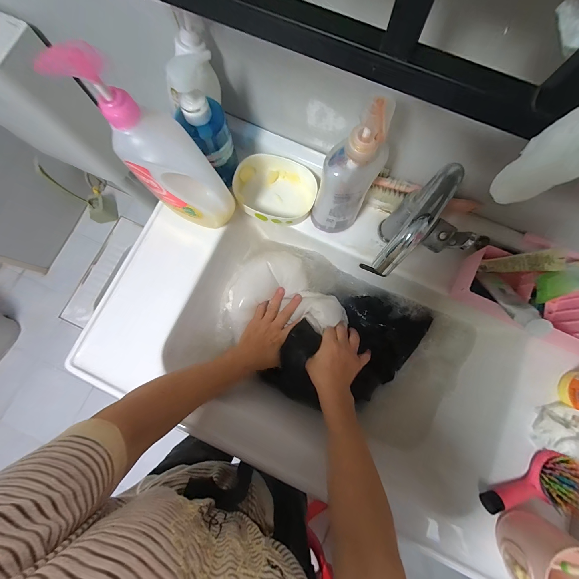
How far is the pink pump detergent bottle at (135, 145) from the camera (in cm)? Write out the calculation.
Edges: (58, 44), (226, 224)
True size ≈ 31.4 cm
Size in the image = √((226 − 58)² + (224 − 44)²) = 246 px
Focal length ≈ 270 px
Depth = focal length × true size ÷ size in the image = 270 × 31.4 ÷ 246 = 34.5 cm
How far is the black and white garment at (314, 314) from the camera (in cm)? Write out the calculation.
Edges: (227, 286), (404, 362)
True size ≈ 36.5 cm
Size in the image = √((404 − 227)² + (362 − 286)²) = 193 px
Depth = focal length × true size ÷ size in the image = 270 × 36.5 ÷ 193 = 51.1 cm
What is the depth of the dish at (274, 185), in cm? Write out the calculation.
Edges: (232, 189), (317, 189)
True size ≈ 14.9 cm
Size in the image = 317 − 232 = 85 px
Depth = focal length × true size ÷ size in the image = 270 × 14.9 ÷ 85 = 47.3 cm
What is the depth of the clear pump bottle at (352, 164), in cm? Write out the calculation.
Edges: (388, 99), (318, 229)
True size ≈ 19.8 cm
Size in the image = √((388 − 318)² + (229 − 99)²) = 148 px
Depth = focal length × true size ÷ size in the image = 270 × 19.8 ÷ 148 = 36.1 cm
